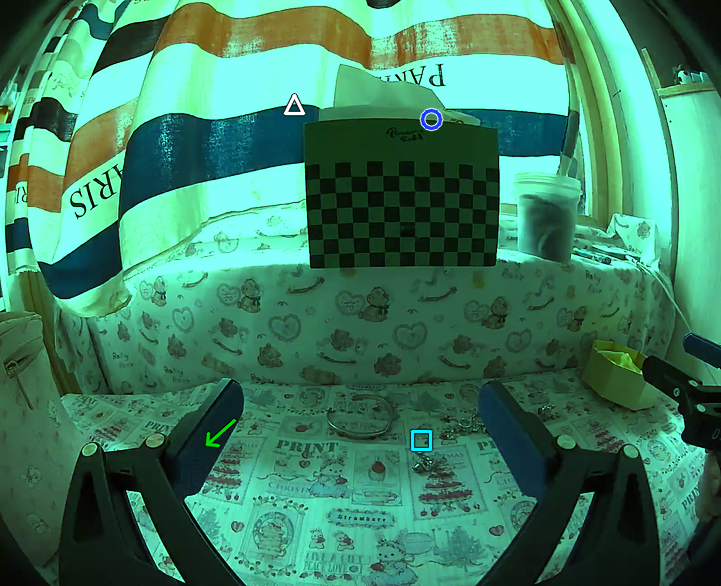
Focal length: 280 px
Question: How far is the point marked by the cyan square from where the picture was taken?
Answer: Approx. 22 cm.

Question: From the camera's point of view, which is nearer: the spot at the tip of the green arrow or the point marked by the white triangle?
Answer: The spot at the tip of the green arrow.

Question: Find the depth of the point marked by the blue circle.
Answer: Approx. 21 cm.

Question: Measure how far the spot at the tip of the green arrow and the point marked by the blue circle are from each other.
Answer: Approx. 27 cm.

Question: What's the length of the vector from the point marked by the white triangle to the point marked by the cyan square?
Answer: Approx. 34 cm.

